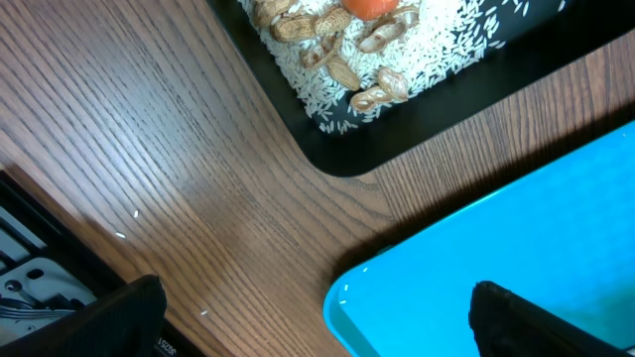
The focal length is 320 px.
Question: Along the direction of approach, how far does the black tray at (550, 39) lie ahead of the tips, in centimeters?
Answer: 11.7 centimeters

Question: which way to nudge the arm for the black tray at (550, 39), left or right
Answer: right

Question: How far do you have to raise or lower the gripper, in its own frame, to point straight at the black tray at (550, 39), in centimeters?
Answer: 6.5 centimeters up

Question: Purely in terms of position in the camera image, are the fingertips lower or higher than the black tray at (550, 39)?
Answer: lower

